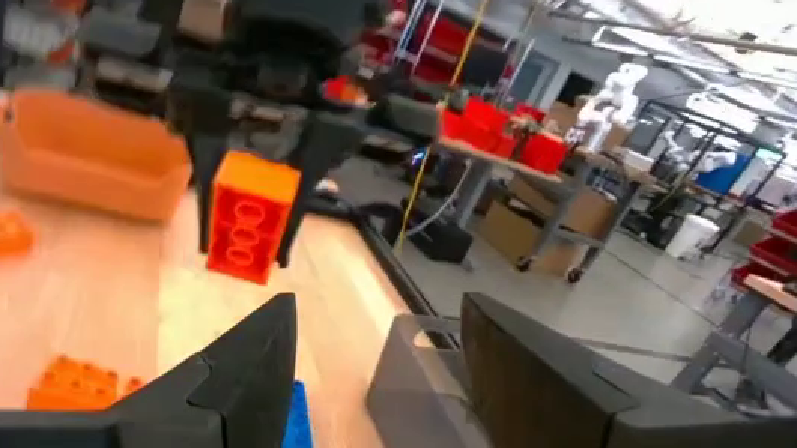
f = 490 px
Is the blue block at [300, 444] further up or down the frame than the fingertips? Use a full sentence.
In the frame, the blue block at [300, 444] appears further down.
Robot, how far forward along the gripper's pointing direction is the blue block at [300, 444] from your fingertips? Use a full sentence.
Looking down the gripper's axis, the fingertips are behind the blue block at [300, 444] by 16.1 centimetres.
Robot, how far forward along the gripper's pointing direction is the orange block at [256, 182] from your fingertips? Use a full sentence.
Looking down the gripper's axis, the fingertips are behind the orange block at [256, 182] by 9.6 centimetres.
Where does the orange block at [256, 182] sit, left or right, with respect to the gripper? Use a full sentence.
The lateral correction needed for the orange block at [256, 182] is to the left.
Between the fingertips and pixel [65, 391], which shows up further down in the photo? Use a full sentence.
Pixel [65, 391] is further down in the photo.
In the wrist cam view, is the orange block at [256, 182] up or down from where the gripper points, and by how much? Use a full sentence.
For the arm to point straight at the orange block at [256, 182], its up/down shift in the gripper's own frame is 0.4 centimetres up.
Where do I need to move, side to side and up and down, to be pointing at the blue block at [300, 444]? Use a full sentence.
For the TCP to aim directly at the blue block at [300, 444], the required in-plane correction is 3.2 centimetres left and 19.5 centimetres down.
